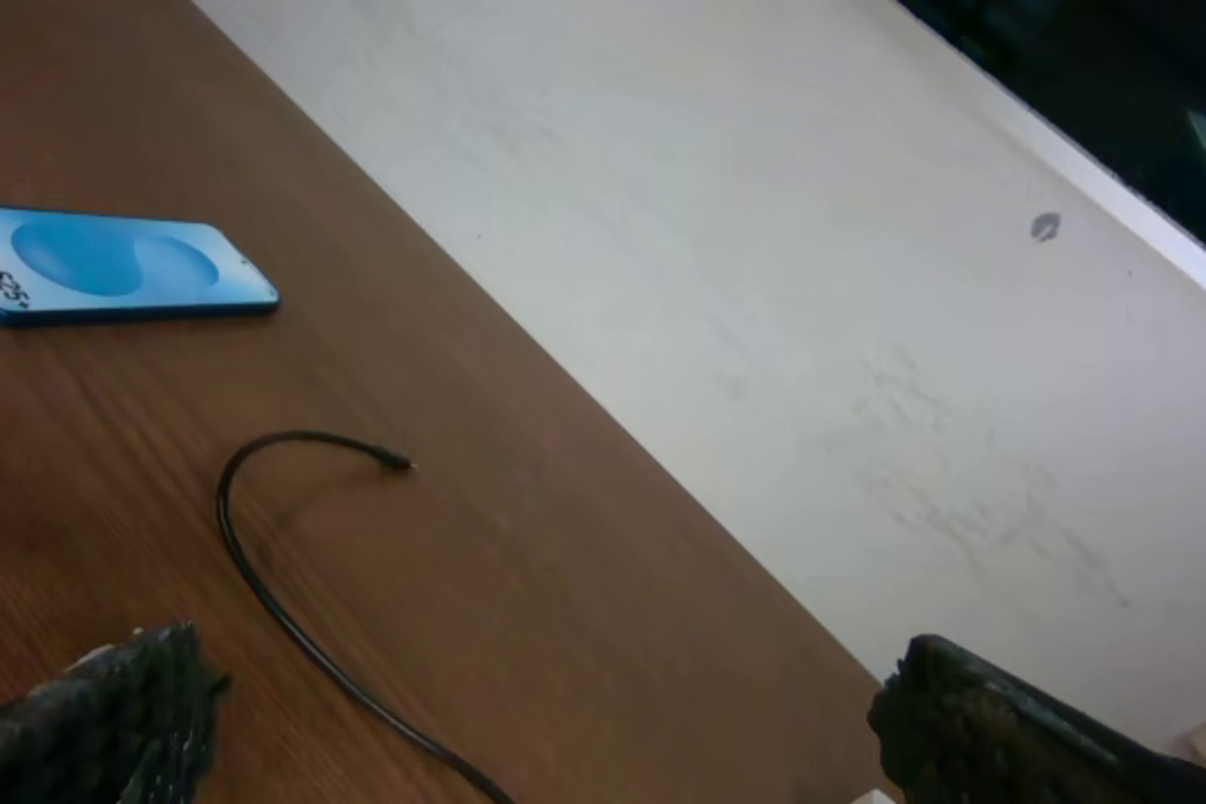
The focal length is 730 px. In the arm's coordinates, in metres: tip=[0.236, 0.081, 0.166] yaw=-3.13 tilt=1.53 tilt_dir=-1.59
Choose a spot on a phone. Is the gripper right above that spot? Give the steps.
Phone: at (50, 266)
Spot straight below the gripper: below the picture
Gap right in the picture ≈ -0.177 m
Gap up in the picture ≈ 0.256 m
Picture right, in the arm's axes = (cos(yaw), sin(yaw)) = (cos(-3.13), sin(-3.13)) = (-1.000, -0.012)
Picture up, in the arm's axes = (-sin(yaw), cos(yaw)) = (0.012, -1.000)
Move = gap right * picture right + gap up * picture up = -0.177 * (-1.000, -0.012) + 0.256 * (0.012, -1.000) = (0.180, -0.254) m
Target = tip + move = (0.236, 0.081) + (0.180, -0.254) = (0.416, -0.173) m
Length of the move = sqrt(0.180^2 + (-0.254)^2) = 0.311 m
Lined up (within 0.02 m)? 0.311 >= 0.02, so no
